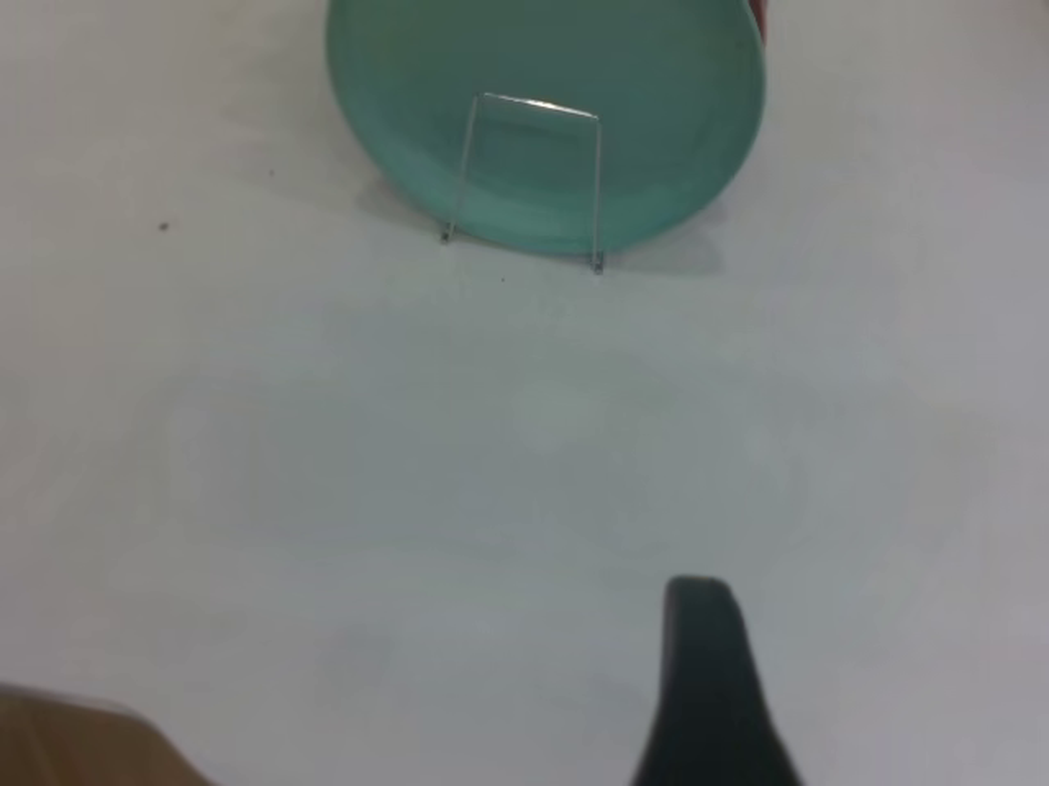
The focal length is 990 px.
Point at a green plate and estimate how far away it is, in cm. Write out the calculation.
Pixel: (543, 51)
Endpoints: (356, 135), (756, 135)
Span in pixels = 756 - 356 = 400 px
Real span ≈ 20.3 cm
Depth = focal length × real span / span in pixels = 990 × 20.3 / 400 = 50.2 cm
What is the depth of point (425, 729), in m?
0.413
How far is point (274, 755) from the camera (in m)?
0.404
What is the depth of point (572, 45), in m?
0.503
